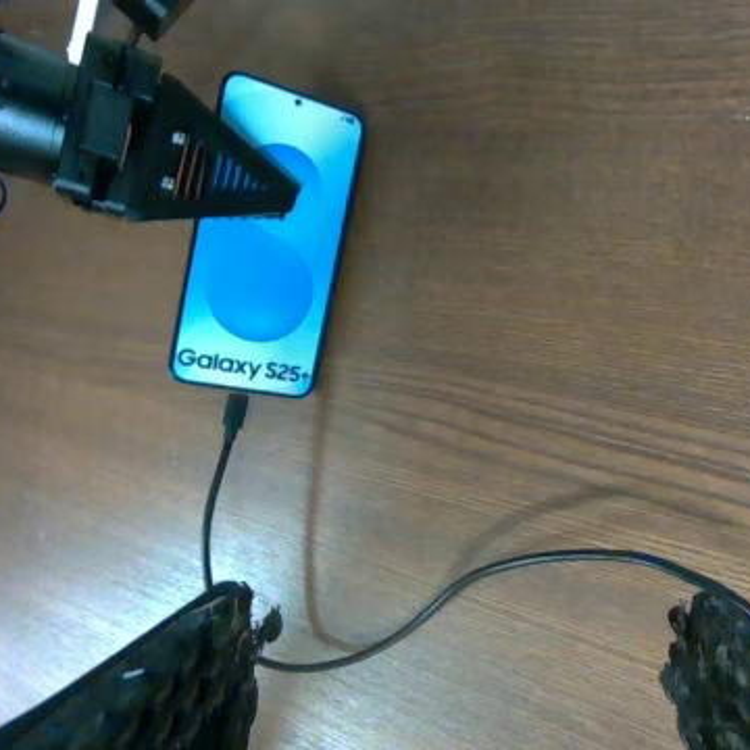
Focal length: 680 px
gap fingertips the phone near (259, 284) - 302 mm
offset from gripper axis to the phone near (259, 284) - 117 mm to the left, then 36 mm down
